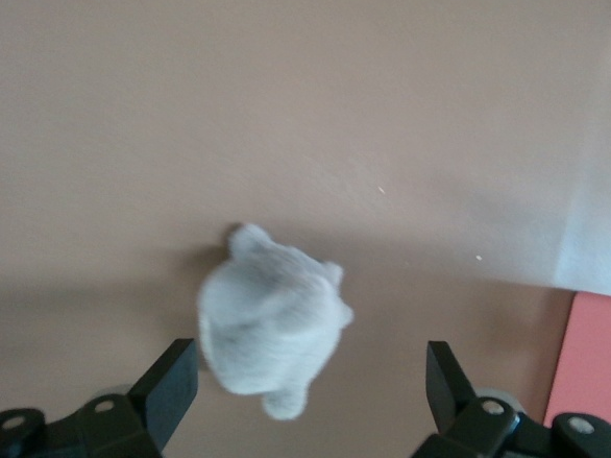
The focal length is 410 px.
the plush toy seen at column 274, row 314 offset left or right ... Left by 2.0 centimetres.
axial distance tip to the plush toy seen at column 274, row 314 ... 3.4 centimetres.
